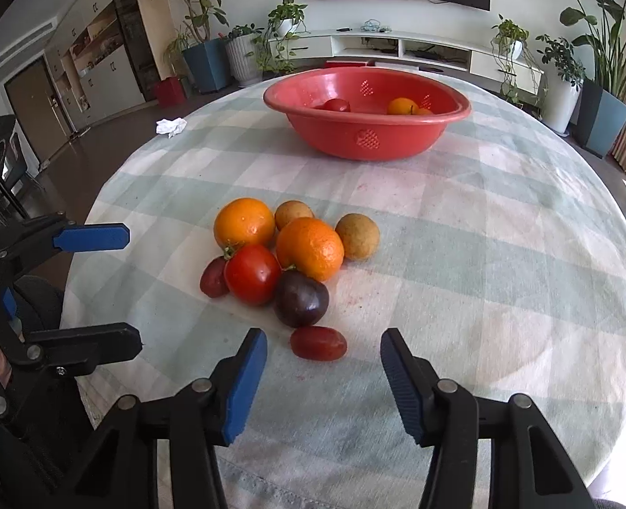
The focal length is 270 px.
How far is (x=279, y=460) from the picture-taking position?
0.094 meters

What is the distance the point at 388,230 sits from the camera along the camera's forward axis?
0.176 m

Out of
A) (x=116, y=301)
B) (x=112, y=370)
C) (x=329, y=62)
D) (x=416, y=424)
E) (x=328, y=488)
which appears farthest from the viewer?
(x=329, y=62)

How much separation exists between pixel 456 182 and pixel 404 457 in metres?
0.204

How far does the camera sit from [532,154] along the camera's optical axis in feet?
0.738

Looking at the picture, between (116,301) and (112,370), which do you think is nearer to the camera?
(112,370)

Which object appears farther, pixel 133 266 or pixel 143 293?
pixel 133 266

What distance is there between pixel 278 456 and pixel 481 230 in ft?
0.613

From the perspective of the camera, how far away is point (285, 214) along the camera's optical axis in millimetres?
166

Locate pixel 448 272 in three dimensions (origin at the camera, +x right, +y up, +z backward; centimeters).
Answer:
(8.2, -1.1, -14.9)

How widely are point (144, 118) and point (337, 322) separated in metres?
3.126

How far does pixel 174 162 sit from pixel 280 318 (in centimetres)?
26.7

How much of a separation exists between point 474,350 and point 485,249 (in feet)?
0.241

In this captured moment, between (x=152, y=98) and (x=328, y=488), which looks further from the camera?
(x=152, y=98)

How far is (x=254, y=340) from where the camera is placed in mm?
108

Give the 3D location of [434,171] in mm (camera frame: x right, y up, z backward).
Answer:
(105, 73, -210)

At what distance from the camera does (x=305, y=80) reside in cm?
26.8

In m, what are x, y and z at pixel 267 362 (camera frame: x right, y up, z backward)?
(-0.024, -0.055, -0.130)

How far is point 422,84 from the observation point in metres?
0.248

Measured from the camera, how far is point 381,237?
17.3cm

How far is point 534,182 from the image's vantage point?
193mm

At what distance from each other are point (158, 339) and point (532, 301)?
0.236 meters

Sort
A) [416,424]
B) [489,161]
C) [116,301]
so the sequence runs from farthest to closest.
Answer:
[489,161] → [116,301] → [416,424]
